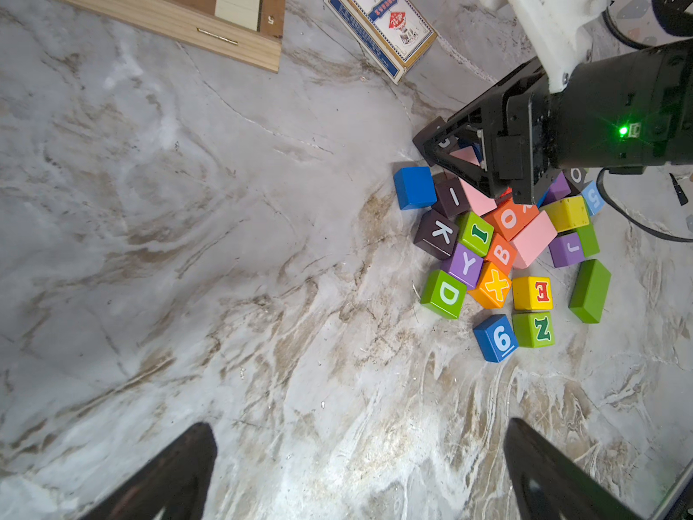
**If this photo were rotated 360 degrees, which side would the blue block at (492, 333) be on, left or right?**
Right

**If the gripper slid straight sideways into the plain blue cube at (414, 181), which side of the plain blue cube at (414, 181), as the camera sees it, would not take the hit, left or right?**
Right

